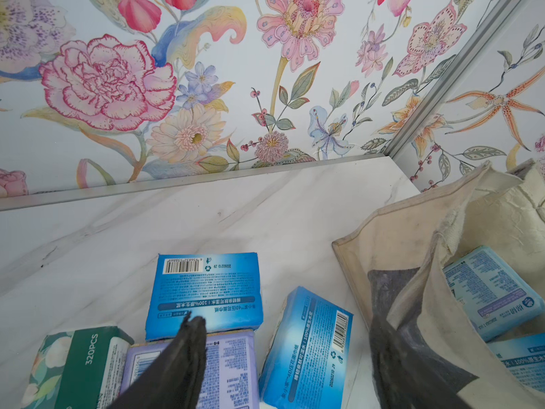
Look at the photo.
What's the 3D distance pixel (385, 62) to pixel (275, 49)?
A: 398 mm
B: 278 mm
B
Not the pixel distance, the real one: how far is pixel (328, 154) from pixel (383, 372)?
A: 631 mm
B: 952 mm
A
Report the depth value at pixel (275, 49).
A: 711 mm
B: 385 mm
B
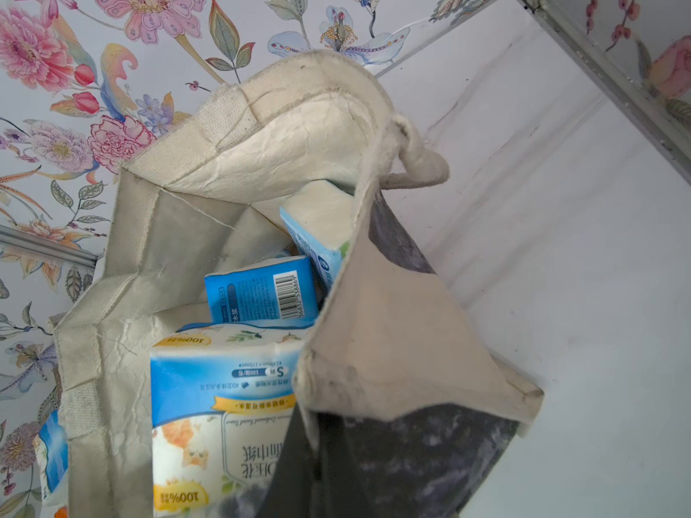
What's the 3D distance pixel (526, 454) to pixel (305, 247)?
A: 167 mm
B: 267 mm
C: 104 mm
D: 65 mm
B
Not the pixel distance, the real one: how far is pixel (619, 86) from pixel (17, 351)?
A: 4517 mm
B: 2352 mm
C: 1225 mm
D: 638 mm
C
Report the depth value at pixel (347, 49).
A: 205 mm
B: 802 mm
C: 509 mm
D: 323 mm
C
